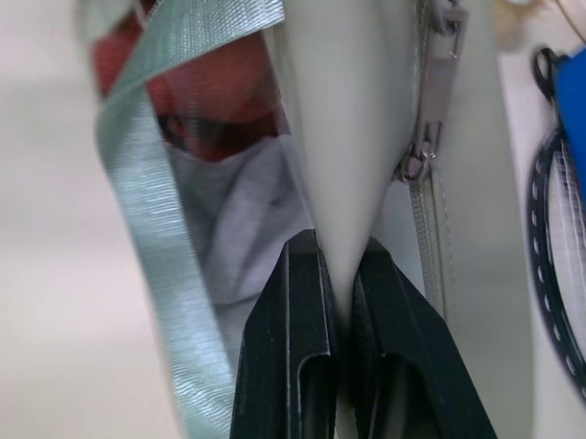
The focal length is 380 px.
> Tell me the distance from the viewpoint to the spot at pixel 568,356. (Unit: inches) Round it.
13in.
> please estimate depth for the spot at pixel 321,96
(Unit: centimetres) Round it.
7cm.
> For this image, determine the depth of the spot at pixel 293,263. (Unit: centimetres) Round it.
7cm.
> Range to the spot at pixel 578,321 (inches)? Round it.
13in.
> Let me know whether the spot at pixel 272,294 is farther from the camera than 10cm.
Nope.
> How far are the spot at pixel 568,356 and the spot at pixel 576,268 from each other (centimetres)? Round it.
8cm.
